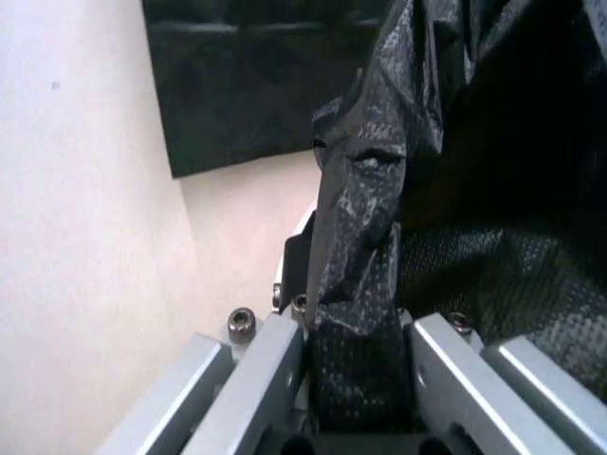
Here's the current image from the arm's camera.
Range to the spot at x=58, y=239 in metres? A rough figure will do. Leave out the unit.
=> 0.38
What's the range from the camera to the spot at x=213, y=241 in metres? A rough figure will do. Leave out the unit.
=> 0.44
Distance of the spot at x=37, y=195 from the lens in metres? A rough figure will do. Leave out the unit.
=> 0.36
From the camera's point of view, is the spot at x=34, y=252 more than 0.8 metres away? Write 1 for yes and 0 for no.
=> 0
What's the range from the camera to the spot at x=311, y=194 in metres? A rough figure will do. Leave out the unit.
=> 0.46
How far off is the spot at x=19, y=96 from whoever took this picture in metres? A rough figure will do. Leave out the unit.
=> 0.32
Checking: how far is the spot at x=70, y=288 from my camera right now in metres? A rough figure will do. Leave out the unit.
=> 0.41
